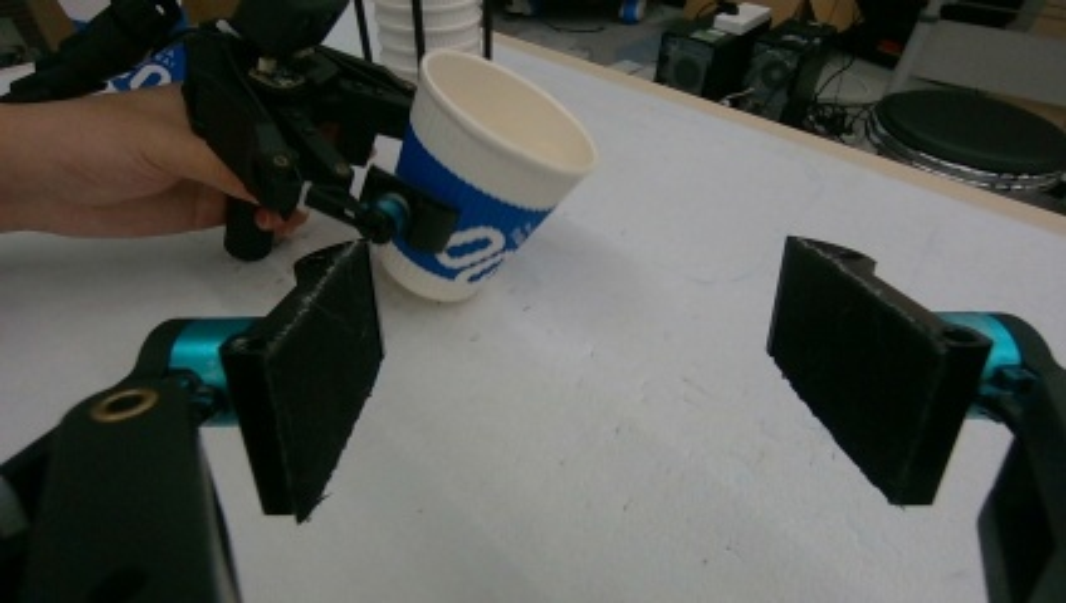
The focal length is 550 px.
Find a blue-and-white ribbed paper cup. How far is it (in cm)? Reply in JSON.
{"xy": [499, 152], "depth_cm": 20.6}
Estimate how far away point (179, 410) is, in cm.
6.3
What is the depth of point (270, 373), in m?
0.069
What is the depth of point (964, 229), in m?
0.340
